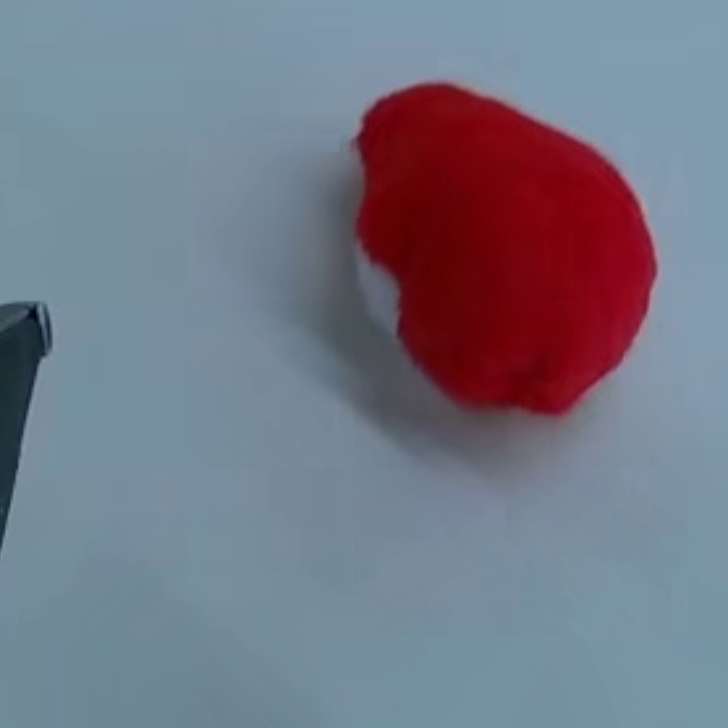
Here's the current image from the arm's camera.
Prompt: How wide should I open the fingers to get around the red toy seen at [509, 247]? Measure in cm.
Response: 5.1 centimetres.

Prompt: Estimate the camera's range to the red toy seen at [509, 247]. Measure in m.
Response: 0.170 metres.

